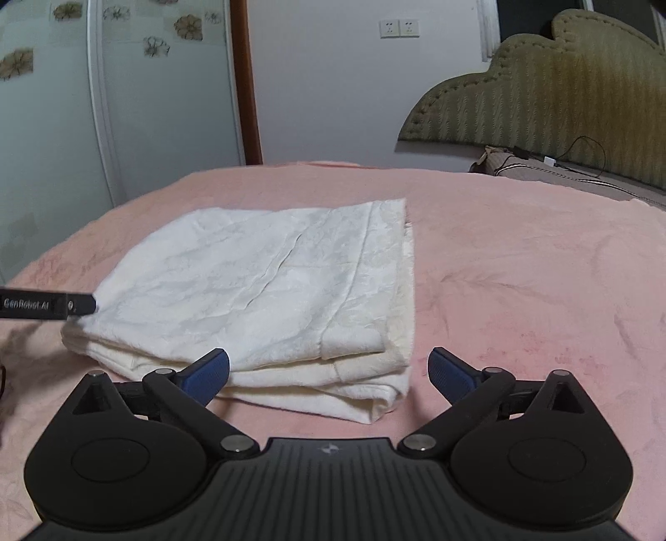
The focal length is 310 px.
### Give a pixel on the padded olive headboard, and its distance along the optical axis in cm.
(554,104), 88 cm

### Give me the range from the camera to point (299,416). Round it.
14 cm

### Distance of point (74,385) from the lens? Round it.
15 cm

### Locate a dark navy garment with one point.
I can't spot any dark navy garment.

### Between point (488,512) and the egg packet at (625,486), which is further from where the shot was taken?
I don't see the egg packet anywhere in the frame.

